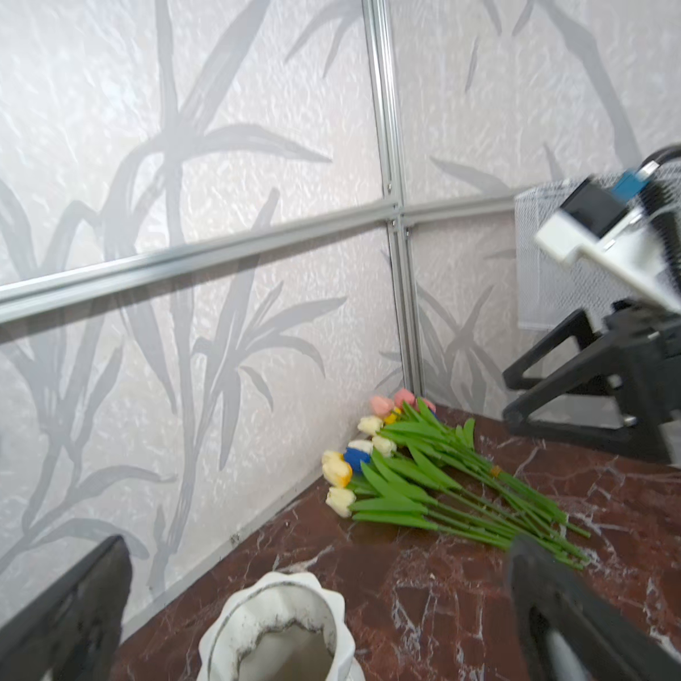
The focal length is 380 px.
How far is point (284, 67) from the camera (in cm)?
58.5
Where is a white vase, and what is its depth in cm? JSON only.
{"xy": [276, 625], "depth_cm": 20.2}
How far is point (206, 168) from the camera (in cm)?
51.6
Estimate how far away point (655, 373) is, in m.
0.197
